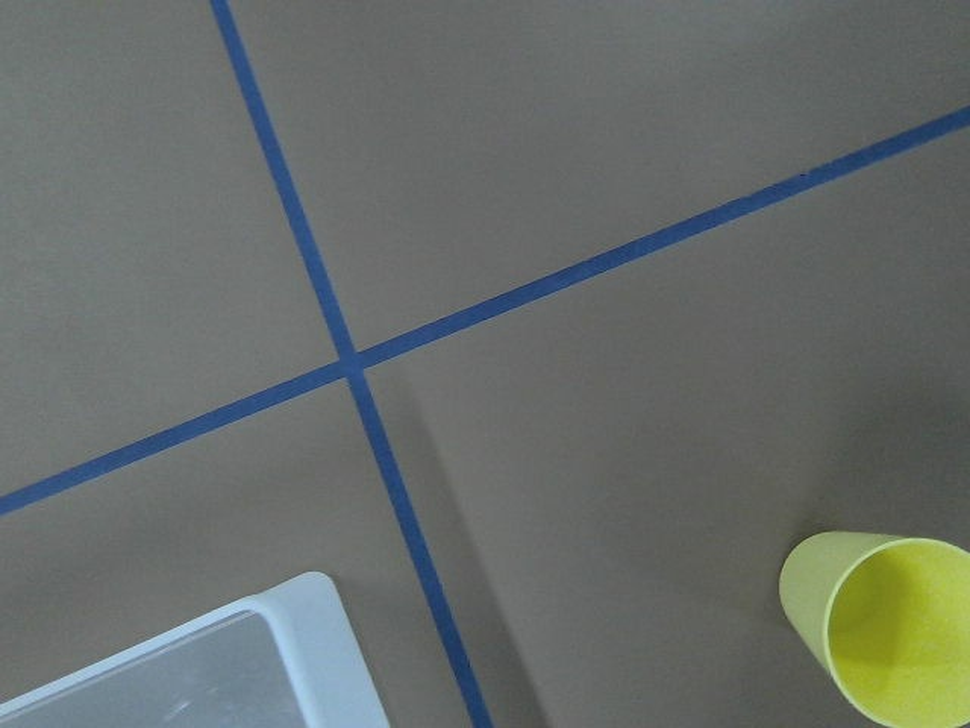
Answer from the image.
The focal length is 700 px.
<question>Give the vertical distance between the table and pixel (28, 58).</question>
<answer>0.0 cm</answer>
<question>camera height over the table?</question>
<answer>38.4 cm</answer>
